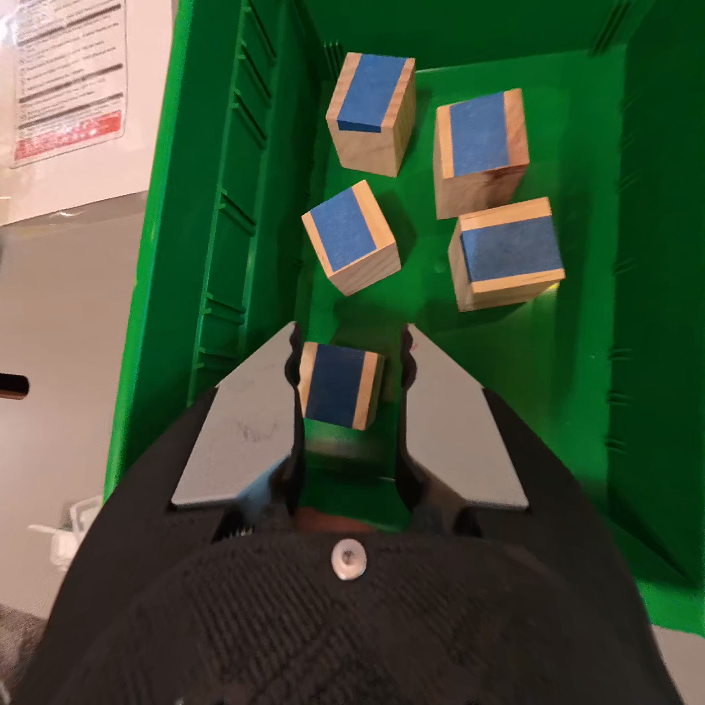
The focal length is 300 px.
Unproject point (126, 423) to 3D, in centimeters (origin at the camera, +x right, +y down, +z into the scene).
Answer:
(-7.6, 2.4, 9.9)

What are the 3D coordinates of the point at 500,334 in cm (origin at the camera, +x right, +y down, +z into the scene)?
(8.5, -1.0, 16.9)

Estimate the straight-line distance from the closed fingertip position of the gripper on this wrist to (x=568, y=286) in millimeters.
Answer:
123

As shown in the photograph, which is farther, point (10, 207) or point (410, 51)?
point (10, 207)

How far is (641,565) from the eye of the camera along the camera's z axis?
0.383 feet

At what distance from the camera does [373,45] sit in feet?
0.596

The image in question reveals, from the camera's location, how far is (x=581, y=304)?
0.532 feet

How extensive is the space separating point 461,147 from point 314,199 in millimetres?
97

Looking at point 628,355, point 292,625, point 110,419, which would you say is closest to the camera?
point 292,625

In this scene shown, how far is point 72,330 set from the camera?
24.0cm

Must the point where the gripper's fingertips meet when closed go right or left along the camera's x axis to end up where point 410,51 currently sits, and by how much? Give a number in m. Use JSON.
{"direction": "right", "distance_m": 0.036}

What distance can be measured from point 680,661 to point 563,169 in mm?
258

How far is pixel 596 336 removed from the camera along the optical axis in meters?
0.159

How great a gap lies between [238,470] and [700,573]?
163 mm

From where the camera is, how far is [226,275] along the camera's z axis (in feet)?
0.449

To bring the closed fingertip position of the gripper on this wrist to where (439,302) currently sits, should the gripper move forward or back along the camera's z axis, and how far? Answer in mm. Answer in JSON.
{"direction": "forward", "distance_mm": 25}

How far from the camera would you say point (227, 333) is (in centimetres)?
14.0

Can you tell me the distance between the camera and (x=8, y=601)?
0.229 metres

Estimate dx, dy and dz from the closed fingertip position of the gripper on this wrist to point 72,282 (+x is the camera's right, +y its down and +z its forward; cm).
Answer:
(-23.2, -4.3, 9.2)

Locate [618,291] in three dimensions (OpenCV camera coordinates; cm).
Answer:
(14.1, -3.2, 15.7)

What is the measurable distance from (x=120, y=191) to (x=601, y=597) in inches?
13.64

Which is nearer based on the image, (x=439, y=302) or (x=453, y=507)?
(x=453, y=507)

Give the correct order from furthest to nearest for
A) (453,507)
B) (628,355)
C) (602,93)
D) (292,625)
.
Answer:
(602,93)
(628,355)
(453,507)
(292,625)

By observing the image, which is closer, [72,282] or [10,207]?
[72,282]

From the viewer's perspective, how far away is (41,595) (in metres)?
0.223

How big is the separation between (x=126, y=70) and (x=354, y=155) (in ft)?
0.780
